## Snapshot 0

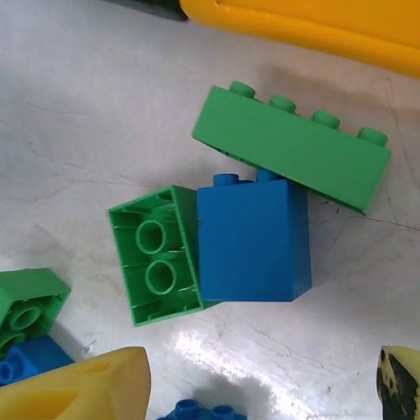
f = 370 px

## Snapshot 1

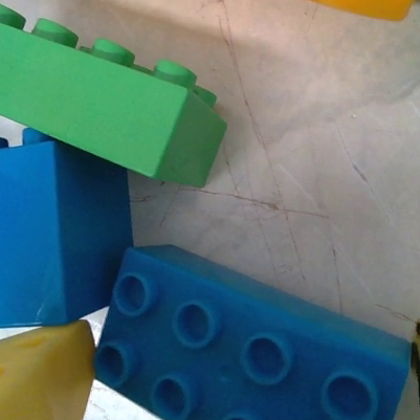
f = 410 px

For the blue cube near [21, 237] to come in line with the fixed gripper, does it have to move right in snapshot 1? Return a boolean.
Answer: True
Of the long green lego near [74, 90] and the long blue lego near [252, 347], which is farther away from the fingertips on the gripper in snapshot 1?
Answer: The long green lego
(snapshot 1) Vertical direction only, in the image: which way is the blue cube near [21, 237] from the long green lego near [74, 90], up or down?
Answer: Down
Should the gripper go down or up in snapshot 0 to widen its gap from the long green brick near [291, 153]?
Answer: Down
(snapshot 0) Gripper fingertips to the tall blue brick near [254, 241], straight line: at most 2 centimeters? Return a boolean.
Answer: False
